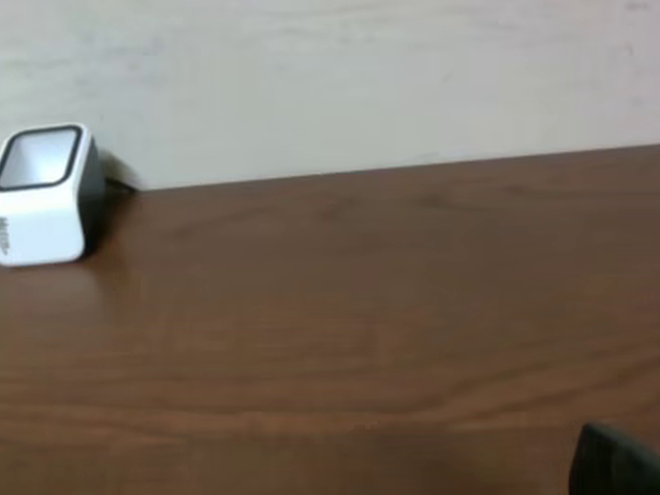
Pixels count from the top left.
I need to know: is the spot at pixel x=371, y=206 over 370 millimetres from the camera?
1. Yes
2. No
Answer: 1
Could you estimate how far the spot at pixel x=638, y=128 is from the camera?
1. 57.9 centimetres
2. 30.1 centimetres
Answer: 1
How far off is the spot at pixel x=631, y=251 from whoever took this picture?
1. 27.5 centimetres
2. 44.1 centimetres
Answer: 2
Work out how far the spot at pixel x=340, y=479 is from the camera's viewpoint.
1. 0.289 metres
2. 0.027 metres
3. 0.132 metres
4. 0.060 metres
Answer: 1
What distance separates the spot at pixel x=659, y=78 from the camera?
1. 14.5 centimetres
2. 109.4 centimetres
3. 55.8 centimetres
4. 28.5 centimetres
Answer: 3
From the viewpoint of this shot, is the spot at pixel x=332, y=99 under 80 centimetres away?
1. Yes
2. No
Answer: 1
